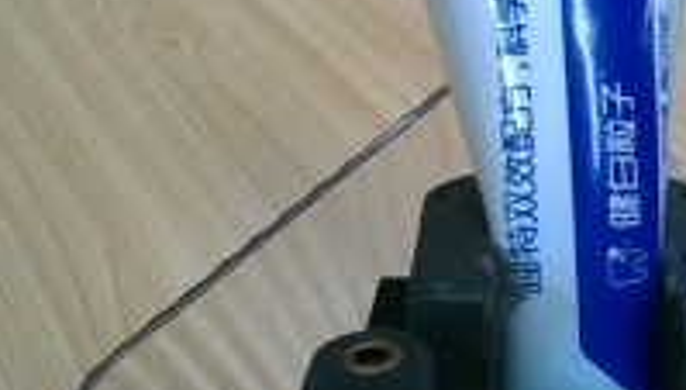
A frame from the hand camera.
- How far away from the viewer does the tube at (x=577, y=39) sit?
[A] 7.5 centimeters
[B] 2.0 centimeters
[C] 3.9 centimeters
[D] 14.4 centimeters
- A
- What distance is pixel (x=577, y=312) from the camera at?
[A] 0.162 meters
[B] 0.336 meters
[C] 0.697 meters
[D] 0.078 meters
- D
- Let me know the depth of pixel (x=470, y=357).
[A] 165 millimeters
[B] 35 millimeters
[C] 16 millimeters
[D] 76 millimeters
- D
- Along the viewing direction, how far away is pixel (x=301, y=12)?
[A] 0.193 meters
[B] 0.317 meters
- B
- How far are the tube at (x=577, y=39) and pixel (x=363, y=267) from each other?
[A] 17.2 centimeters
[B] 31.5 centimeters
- A
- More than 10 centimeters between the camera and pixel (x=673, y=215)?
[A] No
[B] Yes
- A
